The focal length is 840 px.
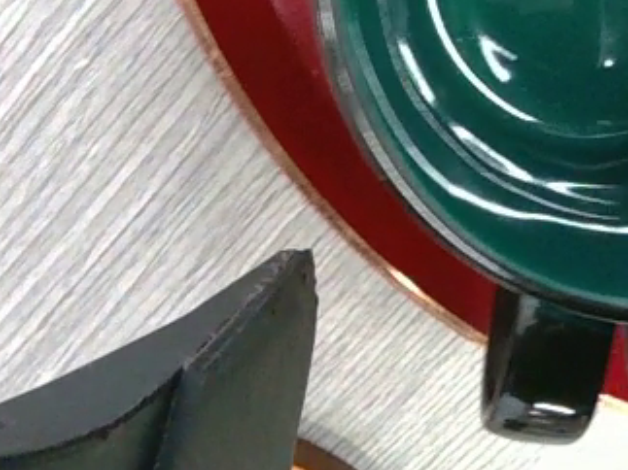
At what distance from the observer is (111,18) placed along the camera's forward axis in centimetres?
19.3

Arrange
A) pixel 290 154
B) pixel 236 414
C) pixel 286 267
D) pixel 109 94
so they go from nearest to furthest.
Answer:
1. pixel 236 414
2. pixel 286 267
3. pixel 290 154
4. pixel 109 94

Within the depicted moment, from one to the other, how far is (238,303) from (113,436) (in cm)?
4.6

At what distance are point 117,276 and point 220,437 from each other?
0.386 ft

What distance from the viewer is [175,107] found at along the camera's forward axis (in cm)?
19.7

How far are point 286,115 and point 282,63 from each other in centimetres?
1.3

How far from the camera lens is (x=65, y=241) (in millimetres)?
212

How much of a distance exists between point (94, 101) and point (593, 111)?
11.6 centimetres

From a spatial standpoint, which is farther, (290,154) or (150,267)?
(150,267)

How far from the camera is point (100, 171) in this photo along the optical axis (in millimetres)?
205

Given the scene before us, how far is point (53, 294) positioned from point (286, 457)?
102 mm

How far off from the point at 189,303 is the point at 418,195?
0.372 feet

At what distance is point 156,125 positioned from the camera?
7.84 inches

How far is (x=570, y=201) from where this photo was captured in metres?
0.121

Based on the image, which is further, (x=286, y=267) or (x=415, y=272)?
(x=415, y=272)

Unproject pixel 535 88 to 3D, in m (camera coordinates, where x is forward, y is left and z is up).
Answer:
(0.134, -0.037, 0.024)

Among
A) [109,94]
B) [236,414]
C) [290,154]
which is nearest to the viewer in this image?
[236,414]

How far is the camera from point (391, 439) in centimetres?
21.5

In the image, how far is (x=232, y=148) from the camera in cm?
19.8

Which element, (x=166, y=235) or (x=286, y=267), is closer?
(x=286, y=267)

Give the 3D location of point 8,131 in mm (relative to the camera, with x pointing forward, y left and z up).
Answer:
(206, 68, 24)

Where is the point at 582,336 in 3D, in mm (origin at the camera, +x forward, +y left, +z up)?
(129, -42, -16)

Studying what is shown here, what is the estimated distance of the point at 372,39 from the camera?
0.366 ft
